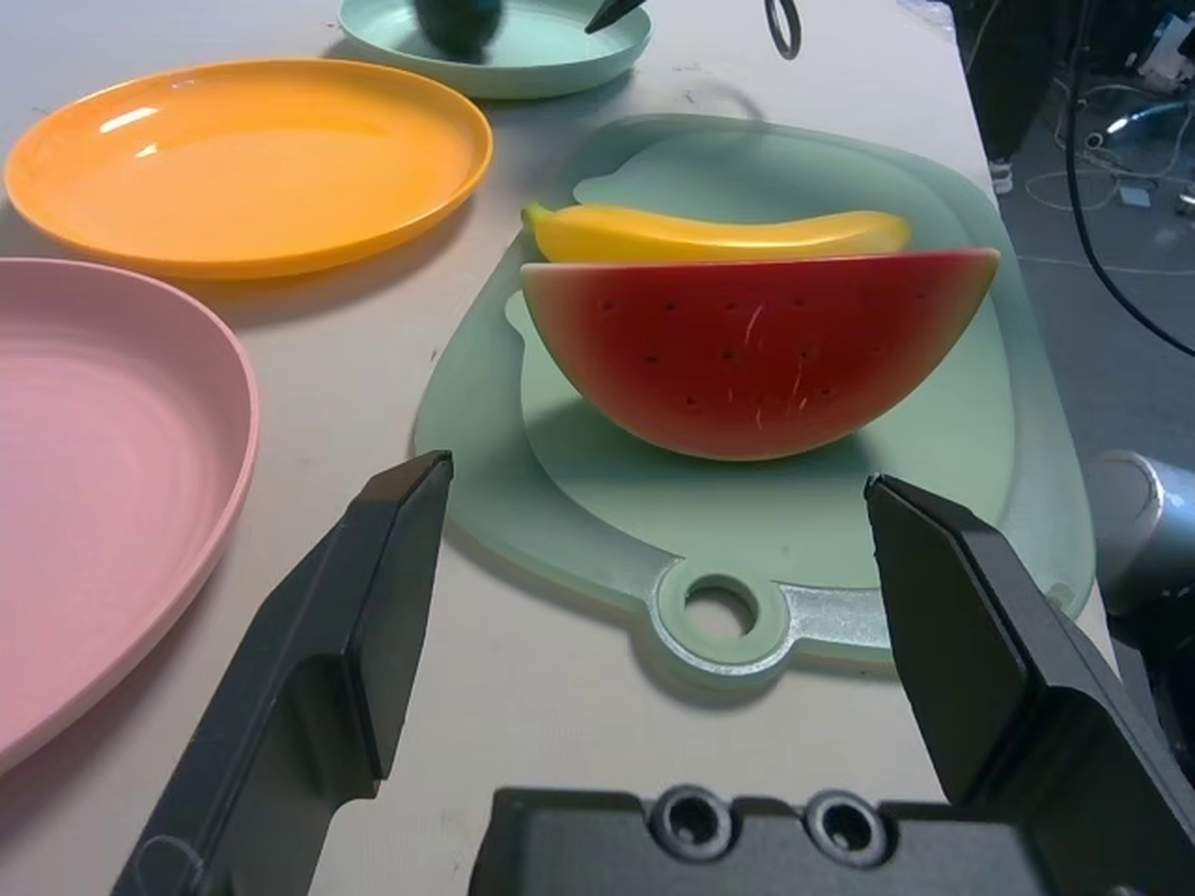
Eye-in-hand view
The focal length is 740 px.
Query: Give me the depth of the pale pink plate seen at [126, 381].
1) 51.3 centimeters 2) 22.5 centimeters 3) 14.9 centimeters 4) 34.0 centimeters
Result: 2) 22.5 centimeters
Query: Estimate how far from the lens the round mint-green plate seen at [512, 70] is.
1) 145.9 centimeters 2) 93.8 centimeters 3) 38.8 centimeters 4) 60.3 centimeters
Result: 3) 38.8 centimeters
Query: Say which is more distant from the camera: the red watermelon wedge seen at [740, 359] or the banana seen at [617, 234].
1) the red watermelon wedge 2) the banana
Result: 2) the banana
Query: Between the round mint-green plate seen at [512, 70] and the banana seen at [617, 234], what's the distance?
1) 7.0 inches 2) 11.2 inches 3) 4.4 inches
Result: 1) 7.0 inches
